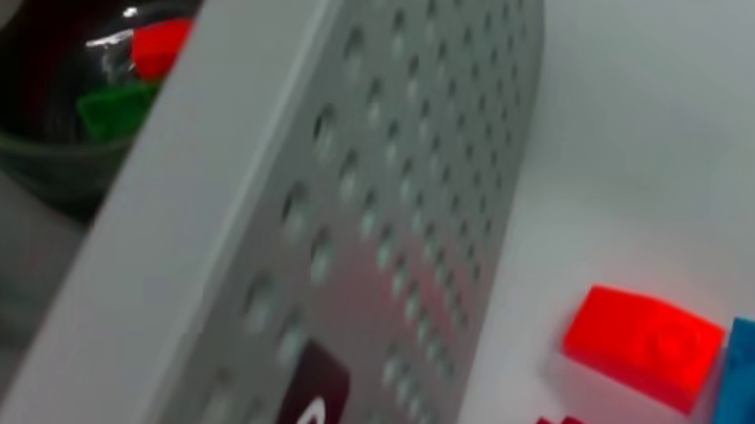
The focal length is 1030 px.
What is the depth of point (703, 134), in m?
0.255
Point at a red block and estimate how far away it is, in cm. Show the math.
Pixel: (656, 348)
Opposite edges: (579, 311), (709, 373)
Size in the image = sqrt((709 - 579)^2 + (373 - 311)^2) = 144 px
Real size: about 3.2 cm
Distance = focal length * real size / size in the image = 1030 * 3.2 / 144 = 22.9 cm
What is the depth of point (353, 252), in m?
0.127
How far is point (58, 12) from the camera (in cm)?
24.6
